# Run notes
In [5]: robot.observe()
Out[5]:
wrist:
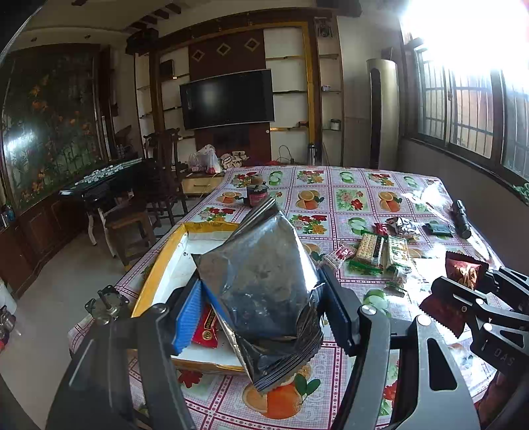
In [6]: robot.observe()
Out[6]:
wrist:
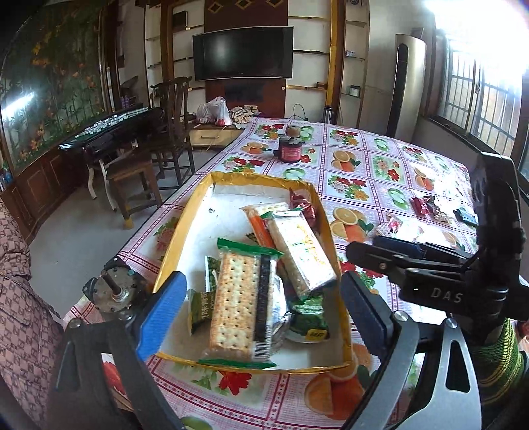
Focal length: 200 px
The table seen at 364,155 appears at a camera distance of 494 millimetres.
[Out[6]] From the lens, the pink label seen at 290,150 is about 466 millimetres away.
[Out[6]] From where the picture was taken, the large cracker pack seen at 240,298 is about 152 millimetres away.
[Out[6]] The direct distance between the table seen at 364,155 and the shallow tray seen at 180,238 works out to 501 millimetres.
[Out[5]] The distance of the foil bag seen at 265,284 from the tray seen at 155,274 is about 257 millimetres.
